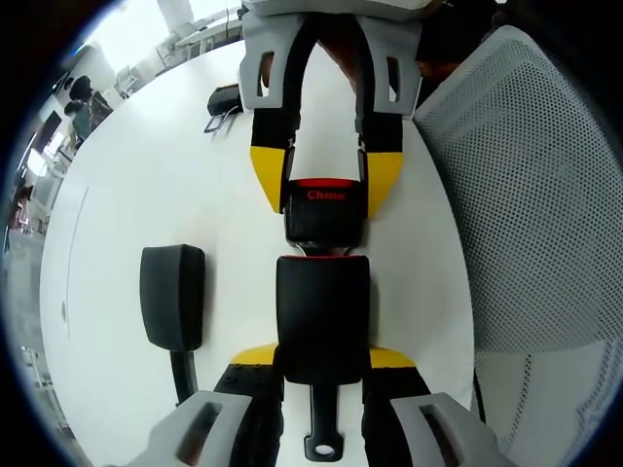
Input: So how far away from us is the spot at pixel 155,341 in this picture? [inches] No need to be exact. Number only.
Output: 4
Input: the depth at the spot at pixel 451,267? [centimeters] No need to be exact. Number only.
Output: 14
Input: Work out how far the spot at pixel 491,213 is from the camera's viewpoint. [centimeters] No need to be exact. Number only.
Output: 13
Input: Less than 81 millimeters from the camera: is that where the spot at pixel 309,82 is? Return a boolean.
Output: False
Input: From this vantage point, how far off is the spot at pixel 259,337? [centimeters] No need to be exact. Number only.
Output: 13
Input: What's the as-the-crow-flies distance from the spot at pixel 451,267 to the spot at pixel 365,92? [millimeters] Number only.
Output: 133
